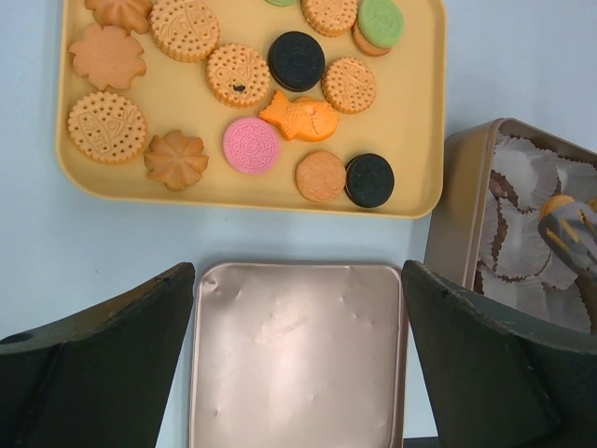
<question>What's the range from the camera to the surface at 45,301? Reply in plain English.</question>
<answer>Along the camera's viewing axis, the surface at 45,301 is 0.237 metres out.</answer>
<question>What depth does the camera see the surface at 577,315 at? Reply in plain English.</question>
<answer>The surface at 577,315 has a depth from the camera of 0.366 metres.</answer>
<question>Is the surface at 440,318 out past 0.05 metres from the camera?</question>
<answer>yes</answer>
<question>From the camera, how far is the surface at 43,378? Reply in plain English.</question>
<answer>In camera coordinates, the surface at 43,378 has a depth of 0.063 metres.</answer>
